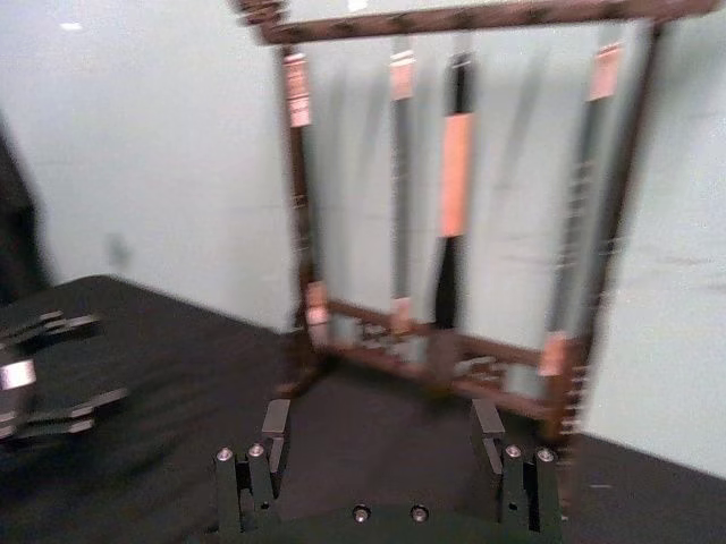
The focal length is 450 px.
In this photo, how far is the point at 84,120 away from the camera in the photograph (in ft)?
2.13

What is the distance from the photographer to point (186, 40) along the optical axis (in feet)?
1.58

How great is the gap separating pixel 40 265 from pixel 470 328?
3.055 feet

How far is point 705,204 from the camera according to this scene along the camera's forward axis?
11.42 inches

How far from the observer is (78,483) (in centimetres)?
38.2

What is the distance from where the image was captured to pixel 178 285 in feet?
2.25

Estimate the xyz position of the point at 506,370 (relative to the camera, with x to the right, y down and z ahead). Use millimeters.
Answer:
(118, 79, 360)

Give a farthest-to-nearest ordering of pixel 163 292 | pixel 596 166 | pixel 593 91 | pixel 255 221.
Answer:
pixel 163 292
pixel 255 221
pixel 596 166
pixel 593 91

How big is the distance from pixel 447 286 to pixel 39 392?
47.7 cm

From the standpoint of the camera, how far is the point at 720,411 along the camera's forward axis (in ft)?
1.10

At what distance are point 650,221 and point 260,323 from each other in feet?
1.51

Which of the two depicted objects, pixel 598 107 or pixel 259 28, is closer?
pixel 598 107

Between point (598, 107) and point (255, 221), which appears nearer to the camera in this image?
point (598, 107)

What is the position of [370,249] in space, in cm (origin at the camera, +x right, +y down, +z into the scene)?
(1.0, -2.3, 45.7)

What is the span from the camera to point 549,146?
1.080ft

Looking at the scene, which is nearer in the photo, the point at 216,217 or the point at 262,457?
the point at 262,457

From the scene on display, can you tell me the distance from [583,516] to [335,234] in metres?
0.33

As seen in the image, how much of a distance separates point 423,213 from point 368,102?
11.0 centimetres

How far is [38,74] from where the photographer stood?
66.6 cm

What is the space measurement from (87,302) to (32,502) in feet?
1.26

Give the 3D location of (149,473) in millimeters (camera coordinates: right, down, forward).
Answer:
(-185, 176, 388)

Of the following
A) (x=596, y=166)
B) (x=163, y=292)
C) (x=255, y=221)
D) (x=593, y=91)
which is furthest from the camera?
(x=163, y=292)

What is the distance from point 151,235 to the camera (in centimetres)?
67.5
